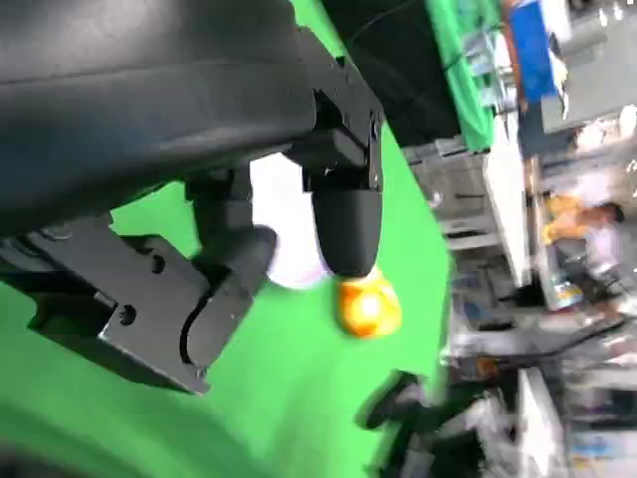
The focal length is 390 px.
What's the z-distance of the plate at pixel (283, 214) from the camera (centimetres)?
41.9 centimetres
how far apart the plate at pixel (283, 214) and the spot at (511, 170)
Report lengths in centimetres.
139.1 centimetres
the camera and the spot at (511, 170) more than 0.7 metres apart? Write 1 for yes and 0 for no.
1
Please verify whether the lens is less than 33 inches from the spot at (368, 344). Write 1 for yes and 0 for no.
1
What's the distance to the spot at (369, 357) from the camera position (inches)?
20.5 inches
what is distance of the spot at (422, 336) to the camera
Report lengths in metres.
0.679 metres
